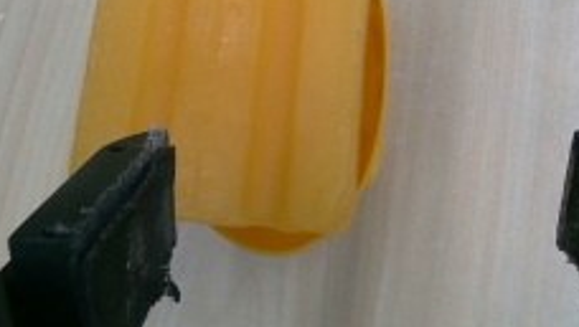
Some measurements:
Could you estimate how far the point at <509, 181> is from the camera? Use metres. -> I'd estimate 0.202 m.
What is the distance between the camera and the point at <504, 110>? Use metres. -> The camera is 0.205 m from the point at <504, 110>.
For this image, determine the depth of the block at pixel <234, 16>. Use metres. -> 0.134 m from the camera.
